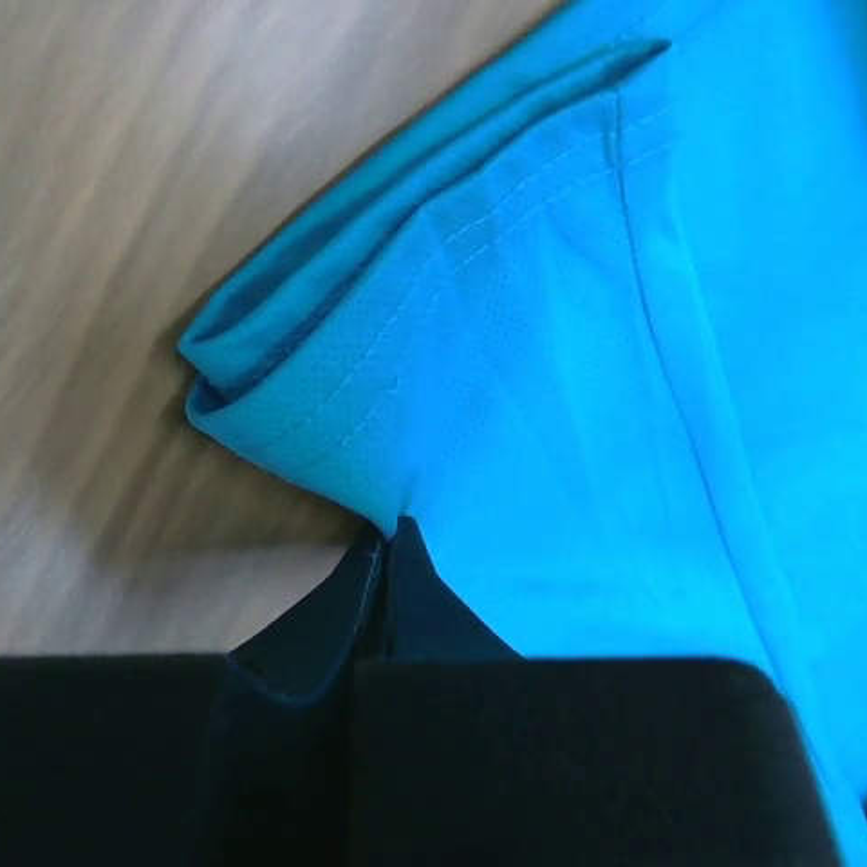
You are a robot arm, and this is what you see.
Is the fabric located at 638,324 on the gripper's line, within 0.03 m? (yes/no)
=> no
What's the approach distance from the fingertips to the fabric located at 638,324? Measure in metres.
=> Close to 0.039 m.
